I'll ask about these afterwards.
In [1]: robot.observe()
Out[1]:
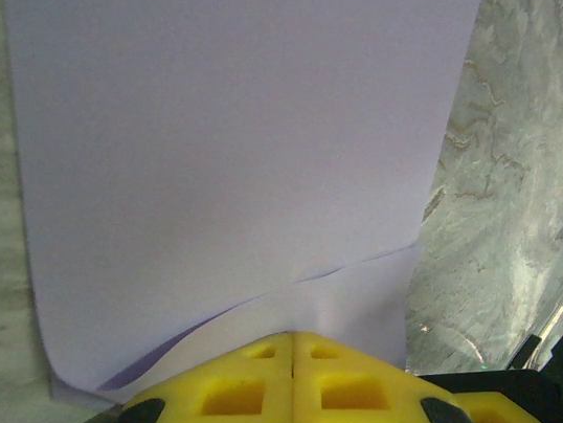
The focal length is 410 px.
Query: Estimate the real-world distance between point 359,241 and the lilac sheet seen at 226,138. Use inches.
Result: 2.1 inches
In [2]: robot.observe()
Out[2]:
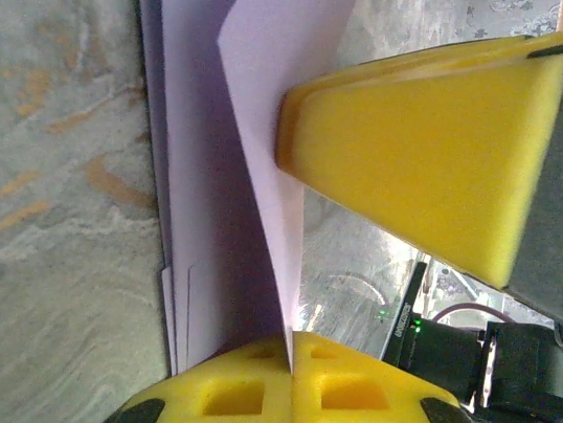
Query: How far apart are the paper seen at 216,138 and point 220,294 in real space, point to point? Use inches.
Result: 1.2 inches
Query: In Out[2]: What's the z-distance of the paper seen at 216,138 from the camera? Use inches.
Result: 2.6 inches
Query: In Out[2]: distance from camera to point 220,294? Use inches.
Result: 3.1 inches
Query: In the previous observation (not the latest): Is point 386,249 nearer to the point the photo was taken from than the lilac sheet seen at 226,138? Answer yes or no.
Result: no
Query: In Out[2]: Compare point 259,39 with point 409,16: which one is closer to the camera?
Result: point 259,39
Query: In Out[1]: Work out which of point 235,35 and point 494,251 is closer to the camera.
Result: point 235,35
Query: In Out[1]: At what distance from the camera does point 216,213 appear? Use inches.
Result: 2.6 inches
